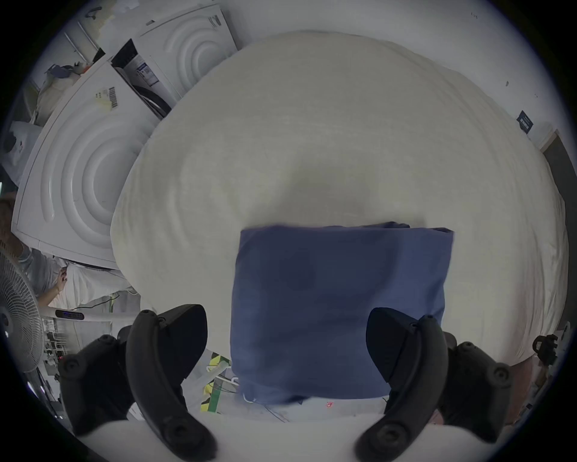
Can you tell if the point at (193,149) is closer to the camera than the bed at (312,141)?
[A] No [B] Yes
[A]
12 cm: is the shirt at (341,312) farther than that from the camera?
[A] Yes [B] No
[A]
